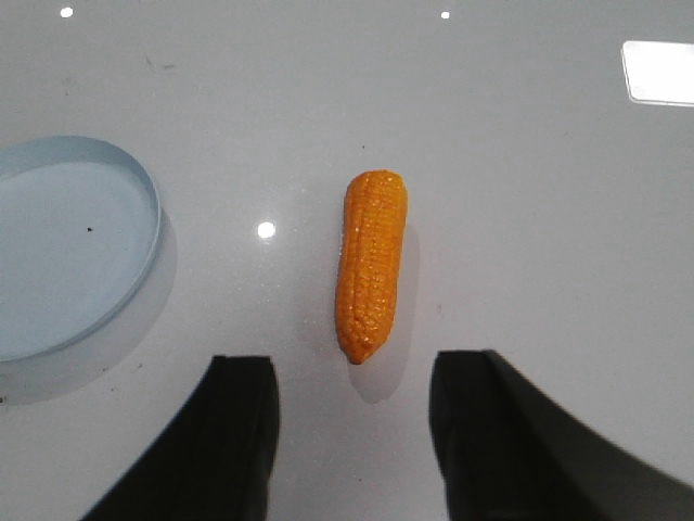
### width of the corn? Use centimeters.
approx. 3.7 centimeters

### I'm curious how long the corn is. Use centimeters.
approx. 13.1 centimeters

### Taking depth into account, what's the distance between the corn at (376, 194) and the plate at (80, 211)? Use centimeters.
approx. 23.0 centimeters

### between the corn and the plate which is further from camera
the plate

